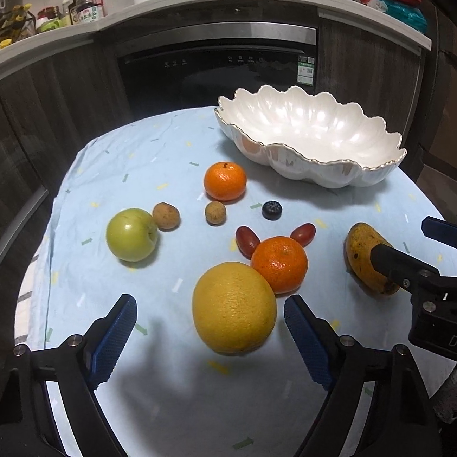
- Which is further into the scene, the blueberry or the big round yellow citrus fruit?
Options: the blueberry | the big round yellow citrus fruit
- the blueberry
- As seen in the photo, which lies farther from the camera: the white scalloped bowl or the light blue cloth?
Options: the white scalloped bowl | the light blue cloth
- the white scalloped bowl
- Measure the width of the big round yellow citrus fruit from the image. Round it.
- 2 in.
